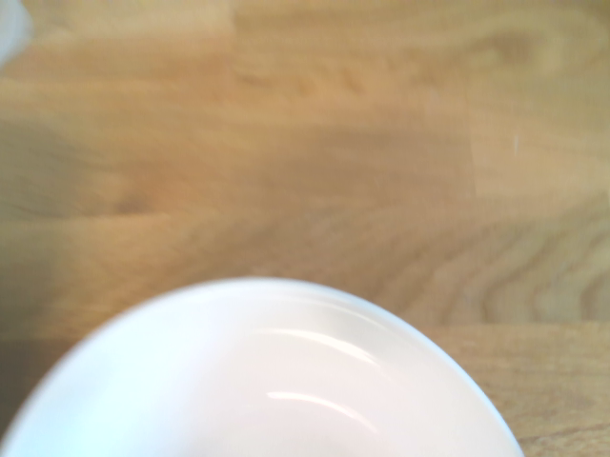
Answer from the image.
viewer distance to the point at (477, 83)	10 in.
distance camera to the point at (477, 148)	9 in.
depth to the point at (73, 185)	10 in.
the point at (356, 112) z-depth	10 in.
